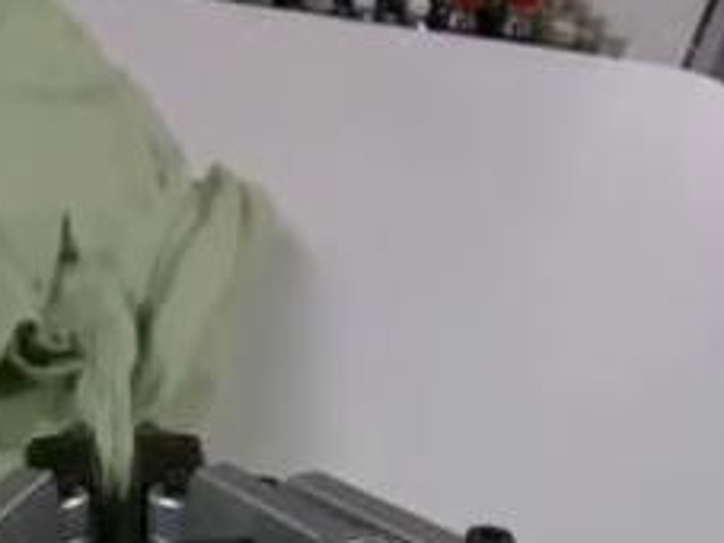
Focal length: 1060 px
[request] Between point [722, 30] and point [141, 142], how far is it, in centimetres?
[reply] about 115.1 centimetres
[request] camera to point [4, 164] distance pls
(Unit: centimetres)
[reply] about 36.2 centimetres
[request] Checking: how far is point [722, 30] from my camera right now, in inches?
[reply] about 55.2 inches
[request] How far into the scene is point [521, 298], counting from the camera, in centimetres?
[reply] about 38.9 centimetres
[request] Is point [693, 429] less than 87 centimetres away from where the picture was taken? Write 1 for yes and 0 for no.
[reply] 1
